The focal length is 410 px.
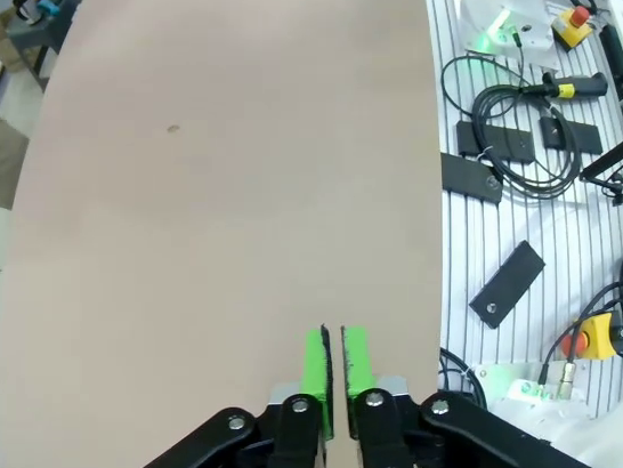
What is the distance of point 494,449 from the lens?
0.080 meters

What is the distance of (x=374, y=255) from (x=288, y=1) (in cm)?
41.1

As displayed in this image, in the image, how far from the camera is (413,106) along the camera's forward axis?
1.757ft

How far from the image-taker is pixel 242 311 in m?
0.471

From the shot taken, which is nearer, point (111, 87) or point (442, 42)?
point (111, 87)

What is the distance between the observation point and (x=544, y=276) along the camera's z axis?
25.12 inches

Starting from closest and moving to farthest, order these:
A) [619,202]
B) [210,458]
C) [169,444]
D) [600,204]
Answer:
[210,458] < [169,444] < [619,202] < [600,204]

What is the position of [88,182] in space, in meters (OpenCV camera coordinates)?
(-0.302, -0.071, 0.501)

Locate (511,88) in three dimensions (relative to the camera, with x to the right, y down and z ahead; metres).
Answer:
(0.389, -0.280, 0.703)

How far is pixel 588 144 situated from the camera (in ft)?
2.240

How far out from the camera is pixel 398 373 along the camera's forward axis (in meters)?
0.459

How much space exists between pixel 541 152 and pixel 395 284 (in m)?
0.448

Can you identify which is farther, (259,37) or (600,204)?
(600,204)

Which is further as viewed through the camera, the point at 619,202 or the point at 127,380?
the point at 619,202

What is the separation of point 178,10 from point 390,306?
543mm

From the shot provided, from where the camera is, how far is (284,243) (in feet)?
1.605

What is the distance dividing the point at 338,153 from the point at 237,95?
0.523ft

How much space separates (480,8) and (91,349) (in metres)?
0.883

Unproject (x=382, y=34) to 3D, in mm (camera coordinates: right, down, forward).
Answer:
(108, -296, 563)

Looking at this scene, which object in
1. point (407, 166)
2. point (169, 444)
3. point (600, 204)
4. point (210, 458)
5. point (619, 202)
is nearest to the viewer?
point (210, 458)

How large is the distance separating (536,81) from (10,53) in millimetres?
2033

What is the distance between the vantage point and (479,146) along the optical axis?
67.0 cm

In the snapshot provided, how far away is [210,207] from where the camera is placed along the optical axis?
1.631 feet
